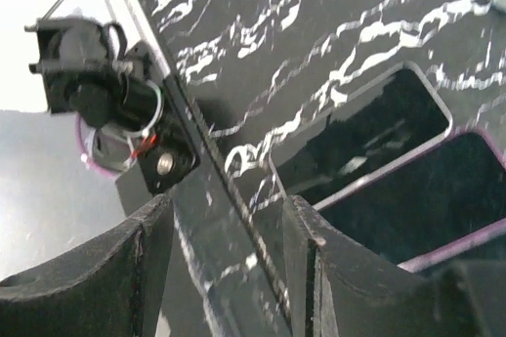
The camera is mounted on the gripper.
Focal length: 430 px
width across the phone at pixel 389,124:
6 cm
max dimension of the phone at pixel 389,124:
15 cm
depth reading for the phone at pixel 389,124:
34 cm
